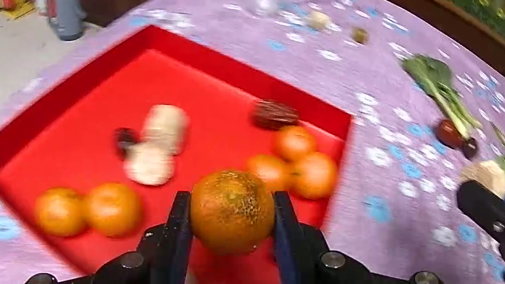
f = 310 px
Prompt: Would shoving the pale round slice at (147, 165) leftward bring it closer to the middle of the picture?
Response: no

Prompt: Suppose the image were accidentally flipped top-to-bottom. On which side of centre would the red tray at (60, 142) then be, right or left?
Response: left

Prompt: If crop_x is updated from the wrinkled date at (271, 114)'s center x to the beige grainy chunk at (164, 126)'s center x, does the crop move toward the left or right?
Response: left

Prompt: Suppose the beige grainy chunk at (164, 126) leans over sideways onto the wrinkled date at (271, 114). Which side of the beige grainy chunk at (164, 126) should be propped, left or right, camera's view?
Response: right

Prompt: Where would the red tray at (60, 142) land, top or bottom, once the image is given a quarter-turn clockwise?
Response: top

